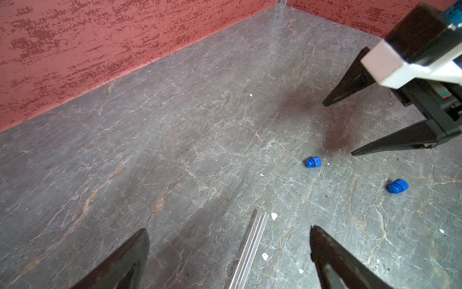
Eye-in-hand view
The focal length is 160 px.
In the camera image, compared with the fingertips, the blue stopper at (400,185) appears higher.
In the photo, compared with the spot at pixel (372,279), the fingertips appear higher.
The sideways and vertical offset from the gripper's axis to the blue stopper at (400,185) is 0.245 meters to the right and 0.067 meters down.
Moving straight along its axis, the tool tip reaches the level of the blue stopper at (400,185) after 0.120 meters.
